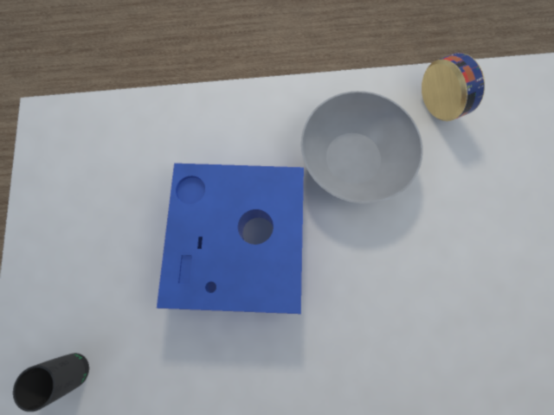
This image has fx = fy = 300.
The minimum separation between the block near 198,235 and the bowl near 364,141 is 0.4 centimeters.
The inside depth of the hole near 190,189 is 0.7 centimeters.
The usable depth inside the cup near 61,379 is 6.0 centimeters.
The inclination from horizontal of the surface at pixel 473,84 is 29 degrees.
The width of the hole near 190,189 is 3.7 centimeters.
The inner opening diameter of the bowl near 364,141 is 15.6 centimeters.
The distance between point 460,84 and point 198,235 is 38.0 centimeters.
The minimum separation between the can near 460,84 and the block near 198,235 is 22.2 centimeters.
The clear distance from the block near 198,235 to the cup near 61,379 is 12.2 centimeters.
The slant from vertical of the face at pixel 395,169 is 46 degrees.
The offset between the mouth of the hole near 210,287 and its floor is 1.2 centimeters.
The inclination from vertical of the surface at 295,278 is 90 degrees.
